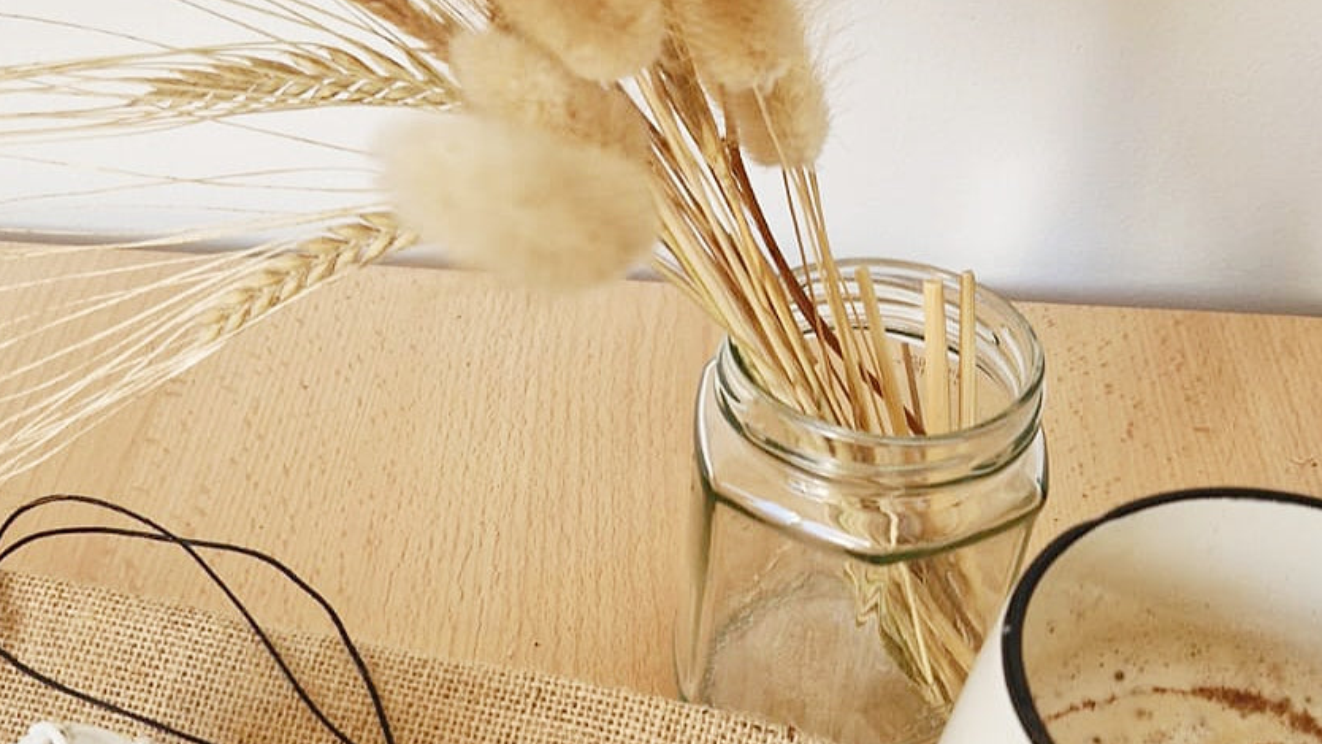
Camera distance of the glass jar at (859, 533), in cm?
44.7 centimetres
Range to the glass jar rim at (886, 444), in cm?
42.7 centimetres
What depth would a depth sensor at the camera report for the spot at pixel (1249, 514), in cm?
39.1 centimetres
Seen from the camera, which is farther off, the spot at pixel (243, 652) or the spot at pixel (1005, 89)?
the spot at pixel (1005, 89)
